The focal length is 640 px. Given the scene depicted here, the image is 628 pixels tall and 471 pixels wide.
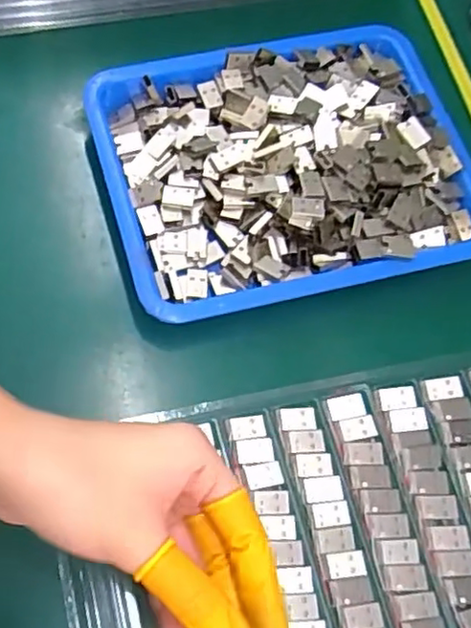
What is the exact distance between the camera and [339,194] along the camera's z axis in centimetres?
37.6

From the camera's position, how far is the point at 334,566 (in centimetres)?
32.2

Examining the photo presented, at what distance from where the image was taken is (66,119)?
40.3 centimetres

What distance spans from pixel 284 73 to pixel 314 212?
0.339 feet

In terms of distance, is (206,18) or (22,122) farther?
(206,18)

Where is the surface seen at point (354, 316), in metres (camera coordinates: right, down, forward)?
(0.066, 0.002, 0.383)

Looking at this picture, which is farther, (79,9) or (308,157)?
(79,9)

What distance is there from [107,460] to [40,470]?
2.5 cm

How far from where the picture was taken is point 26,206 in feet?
1.235

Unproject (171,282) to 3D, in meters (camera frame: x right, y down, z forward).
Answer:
(-0.038, -0.018, 0.365)

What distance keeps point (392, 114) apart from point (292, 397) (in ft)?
0.604

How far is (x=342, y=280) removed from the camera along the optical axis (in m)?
0.364

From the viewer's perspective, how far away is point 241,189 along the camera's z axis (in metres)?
0.377

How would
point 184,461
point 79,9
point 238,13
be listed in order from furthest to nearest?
point 238,13 → point 79,9 → point 184,461

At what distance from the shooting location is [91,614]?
0.300 metres

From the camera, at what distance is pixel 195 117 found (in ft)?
1.305

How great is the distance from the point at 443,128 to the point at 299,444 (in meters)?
0.221

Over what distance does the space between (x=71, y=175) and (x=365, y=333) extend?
0.660 feet

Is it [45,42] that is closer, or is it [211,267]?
[211,267]

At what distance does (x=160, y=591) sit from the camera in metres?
0.225

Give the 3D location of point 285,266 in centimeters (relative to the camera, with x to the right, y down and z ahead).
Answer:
(2.6, -2.7, 37.0)

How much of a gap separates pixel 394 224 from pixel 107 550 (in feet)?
0.813

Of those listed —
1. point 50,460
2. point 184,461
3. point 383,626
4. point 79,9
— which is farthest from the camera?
point 79,9
